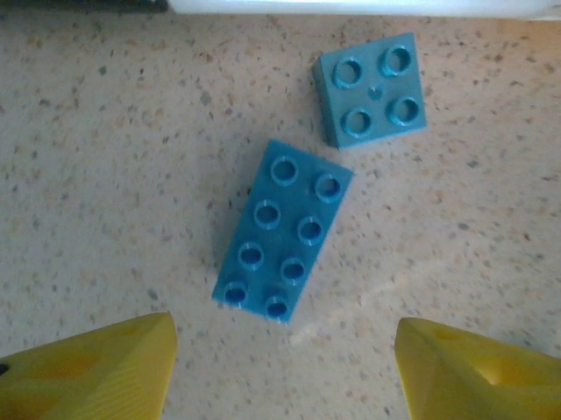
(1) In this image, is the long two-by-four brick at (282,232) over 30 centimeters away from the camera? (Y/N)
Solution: N
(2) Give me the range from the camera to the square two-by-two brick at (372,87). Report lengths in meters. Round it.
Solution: 0.11 meters
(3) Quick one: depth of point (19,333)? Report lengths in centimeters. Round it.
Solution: 15 centimeters
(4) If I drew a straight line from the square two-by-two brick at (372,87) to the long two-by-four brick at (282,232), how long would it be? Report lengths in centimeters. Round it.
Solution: 6 centimeters
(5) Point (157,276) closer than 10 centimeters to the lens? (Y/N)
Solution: N
